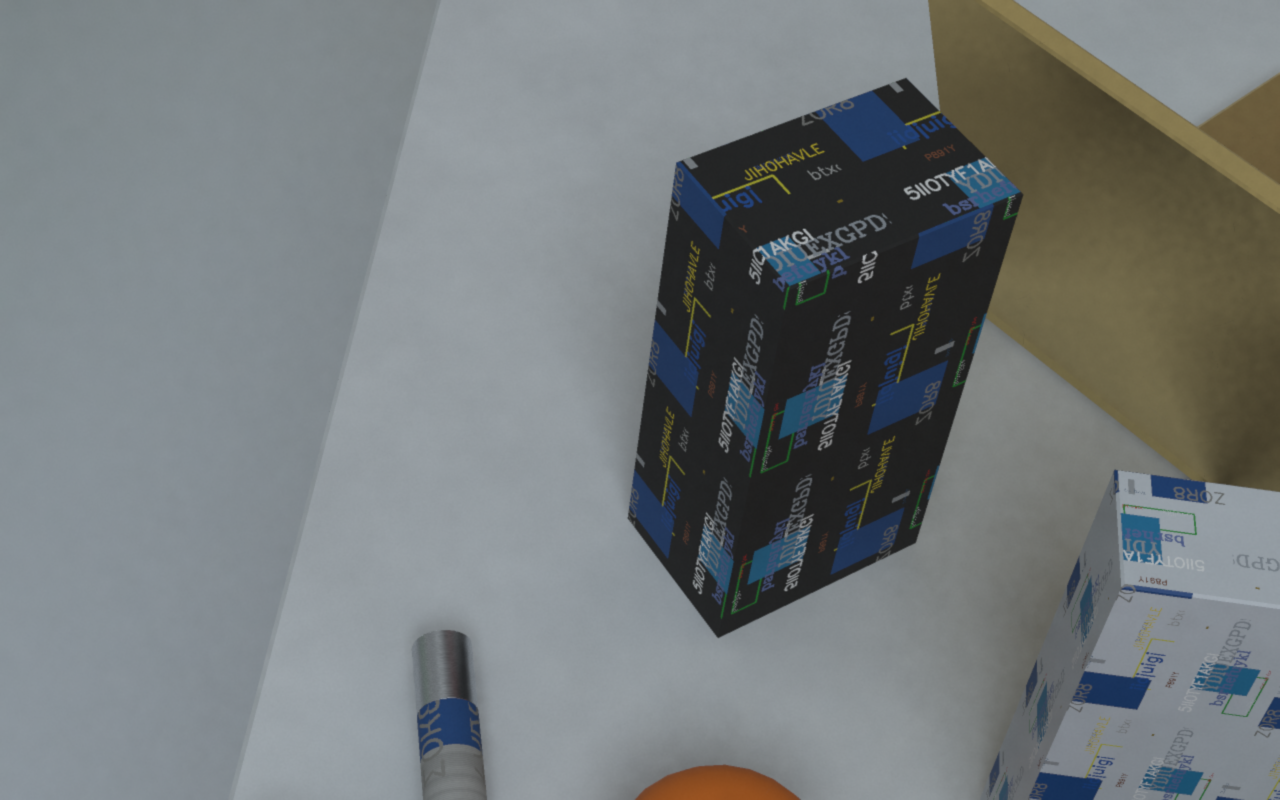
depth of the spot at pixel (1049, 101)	0.690 m
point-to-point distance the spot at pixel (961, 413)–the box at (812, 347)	0.204 m
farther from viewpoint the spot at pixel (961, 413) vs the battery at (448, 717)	The spot at pixel (961, 413)
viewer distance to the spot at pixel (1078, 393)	0.856 m
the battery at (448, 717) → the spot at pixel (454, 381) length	0.169 m
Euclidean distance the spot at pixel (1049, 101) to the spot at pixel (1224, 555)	0.184 m
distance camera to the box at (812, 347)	0.655 m
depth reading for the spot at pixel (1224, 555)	0.573 m
